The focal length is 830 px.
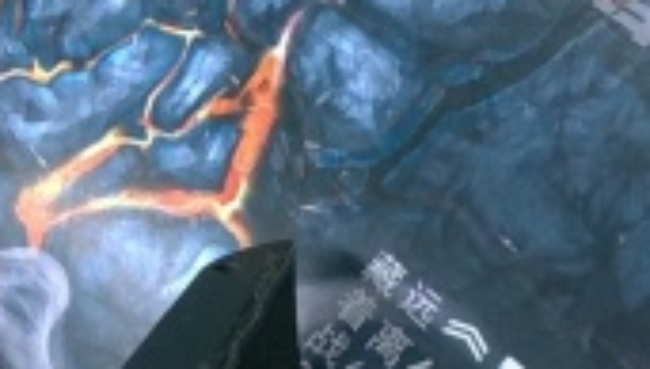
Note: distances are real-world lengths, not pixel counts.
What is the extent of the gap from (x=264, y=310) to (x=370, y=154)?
0.125ft

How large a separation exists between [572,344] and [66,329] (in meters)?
0.070

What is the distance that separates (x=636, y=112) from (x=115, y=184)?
73 mm

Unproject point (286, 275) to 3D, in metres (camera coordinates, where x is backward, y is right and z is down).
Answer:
(-0.091, -0.004, 0.010)

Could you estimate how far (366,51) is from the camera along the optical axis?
117mm

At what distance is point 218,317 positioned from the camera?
0.253 feet

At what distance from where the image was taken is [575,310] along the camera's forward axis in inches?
3.88

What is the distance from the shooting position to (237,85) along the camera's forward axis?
0.122m

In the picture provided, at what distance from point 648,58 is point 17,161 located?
0.299ft

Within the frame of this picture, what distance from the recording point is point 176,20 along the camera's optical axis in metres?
0.127

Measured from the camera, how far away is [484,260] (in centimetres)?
10.4

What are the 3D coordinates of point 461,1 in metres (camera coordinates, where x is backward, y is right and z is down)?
(-0.114, 0.019, -0.025)

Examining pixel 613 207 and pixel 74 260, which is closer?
pixel 613 207

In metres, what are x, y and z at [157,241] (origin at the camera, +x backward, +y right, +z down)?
(-0.119, -0.023, 0.008)

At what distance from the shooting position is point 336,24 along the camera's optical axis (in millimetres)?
119

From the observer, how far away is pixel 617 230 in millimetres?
100

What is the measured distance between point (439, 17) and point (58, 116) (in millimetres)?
58

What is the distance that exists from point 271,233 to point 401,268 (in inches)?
0.74

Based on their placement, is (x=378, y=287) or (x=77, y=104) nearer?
(x=378, y=287)

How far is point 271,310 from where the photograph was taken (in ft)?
0.273
